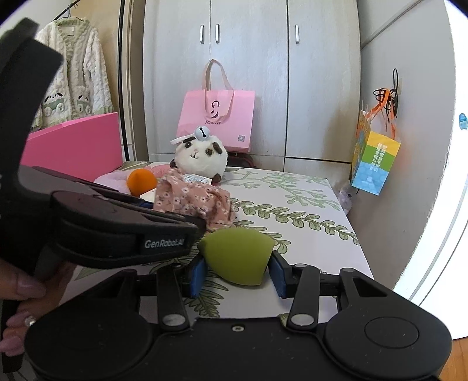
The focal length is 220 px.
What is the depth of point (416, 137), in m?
0.407
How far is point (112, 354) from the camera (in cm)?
3.8
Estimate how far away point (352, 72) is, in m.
0.740
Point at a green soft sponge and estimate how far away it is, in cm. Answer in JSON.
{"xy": [238, 255], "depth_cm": 12.7}
